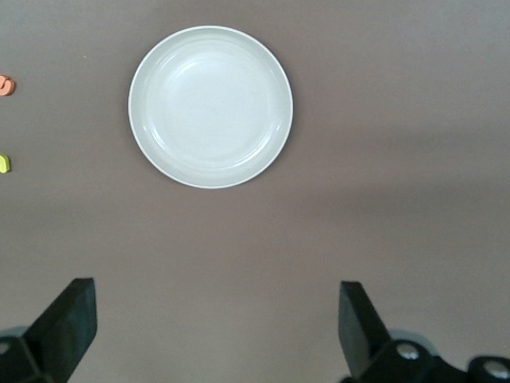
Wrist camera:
| the beige plate measured width | 19.9 cm |
